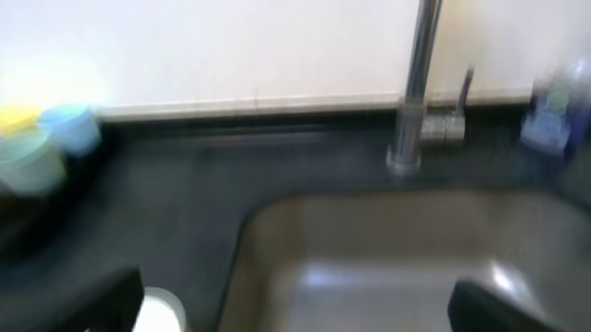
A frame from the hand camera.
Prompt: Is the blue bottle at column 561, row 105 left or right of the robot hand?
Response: right

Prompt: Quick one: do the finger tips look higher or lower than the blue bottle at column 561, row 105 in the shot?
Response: lower

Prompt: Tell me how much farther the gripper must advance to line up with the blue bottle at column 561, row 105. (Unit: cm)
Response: 29.0 cm

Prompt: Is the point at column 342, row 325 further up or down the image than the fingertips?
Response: down

